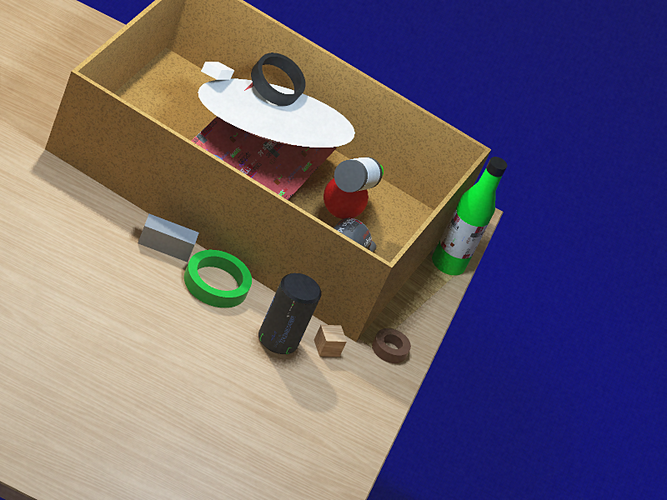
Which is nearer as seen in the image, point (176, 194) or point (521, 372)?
point (176, 194)

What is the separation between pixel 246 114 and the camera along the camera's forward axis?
13.374 feet

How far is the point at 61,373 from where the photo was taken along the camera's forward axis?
369.4 cm

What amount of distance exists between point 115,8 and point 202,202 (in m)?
2.01

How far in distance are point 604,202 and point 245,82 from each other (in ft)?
6.46

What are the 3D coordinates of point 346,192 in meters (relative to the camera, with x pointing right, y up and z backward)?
(0.021, 0.093, -4.051)

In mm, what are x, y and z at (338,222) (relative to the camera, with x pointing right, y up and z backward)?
(9, 44, -4072)

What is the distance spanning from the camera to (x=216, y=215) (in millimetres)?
3954

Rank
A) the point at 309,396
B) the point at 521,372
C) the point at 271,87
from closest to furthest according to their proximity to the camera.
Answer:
the point at 309,396 → the point at 271,87 → the point at 521,372

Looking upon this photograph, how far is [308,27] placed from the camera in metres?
6.08

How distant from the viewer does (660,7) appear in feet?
21.87

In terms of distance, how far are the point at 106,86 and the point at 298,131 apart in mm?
336

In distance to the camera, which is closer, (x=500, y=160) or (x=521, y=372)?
(x=500, y=160)

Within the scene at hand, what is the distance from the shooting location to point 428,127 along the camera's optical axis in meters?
4.18

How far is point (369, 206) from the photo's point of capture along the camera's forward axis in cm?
420.9

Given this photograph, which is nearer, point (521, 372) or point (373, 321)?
point (373, 321)

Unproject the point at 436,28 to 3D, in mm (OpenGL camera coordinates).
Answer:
(259, 556, -6252)

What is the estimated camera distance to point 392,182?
4269 mm

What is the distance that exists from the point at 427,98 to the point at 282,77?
70.64 inches

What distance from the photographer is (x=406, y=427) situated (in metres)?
5.17

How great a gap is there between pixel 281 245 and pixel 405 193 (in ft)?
1.34

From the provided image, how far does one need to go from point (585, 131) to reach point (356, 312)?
232.9cm

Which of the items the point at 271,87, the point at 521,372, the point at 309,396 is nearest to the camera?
the point at 309,396
